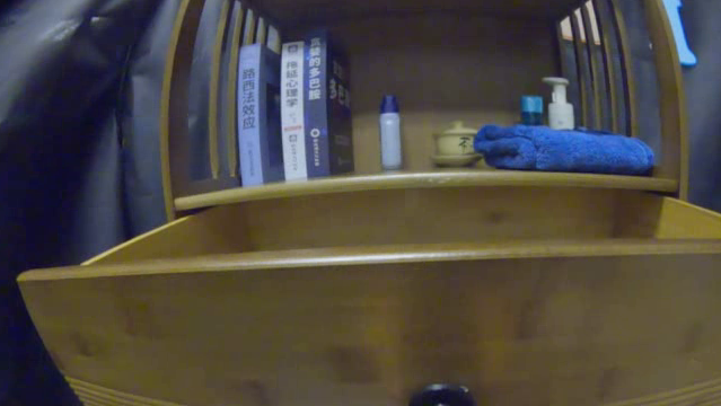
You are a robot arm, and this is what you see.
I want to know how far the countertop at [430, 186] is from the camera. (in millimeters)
328 millimeters
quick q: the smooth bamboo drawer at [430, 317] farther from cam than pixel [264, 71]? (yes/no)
No
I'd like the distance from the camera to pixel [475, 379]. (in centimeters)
12.6 centimeters
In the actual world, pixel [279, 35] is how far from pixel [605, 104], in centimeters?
61.5 centimeters
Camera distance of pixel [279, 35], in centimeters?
67.5 centimeters
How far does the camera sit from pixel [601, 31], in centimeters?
42.1 centimeters
